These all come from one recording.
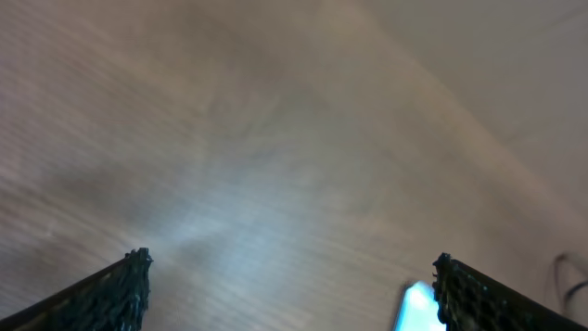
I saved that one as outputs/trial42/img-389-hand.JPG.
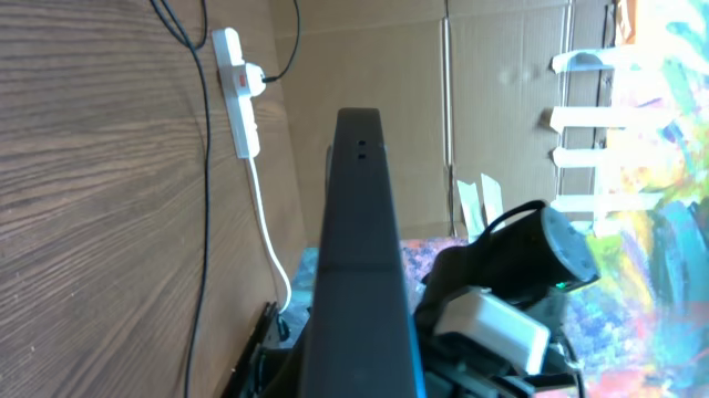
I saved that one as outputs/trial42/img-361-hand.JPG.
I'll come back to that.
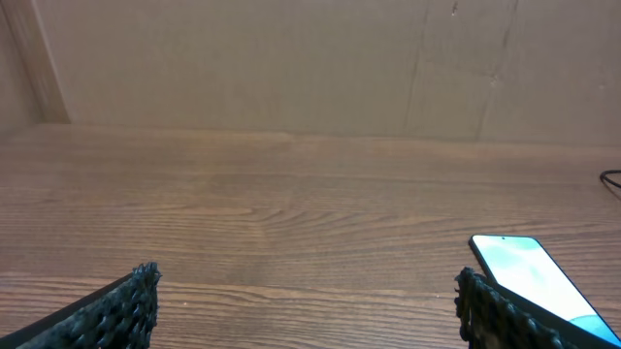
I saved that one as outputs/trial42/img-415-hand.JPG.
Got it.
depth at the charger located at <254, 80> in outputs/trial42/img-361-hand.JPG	568 millimeters.
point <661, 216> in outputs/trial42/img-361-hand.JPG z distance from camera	1038 millimeters.
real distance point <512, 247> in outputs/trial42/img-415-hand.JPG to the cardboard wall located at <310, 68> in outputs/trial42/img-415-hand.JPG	416 millimeters.
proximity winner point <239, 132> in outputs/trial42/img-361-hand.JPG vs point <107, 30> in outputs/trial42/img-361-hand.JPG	Point <107, 30> in outputs/trial42/img-361-hand.JPG.
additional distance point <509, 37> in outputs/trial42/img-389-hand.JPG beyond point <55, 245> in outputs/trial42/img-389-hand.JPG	170 millimeters.
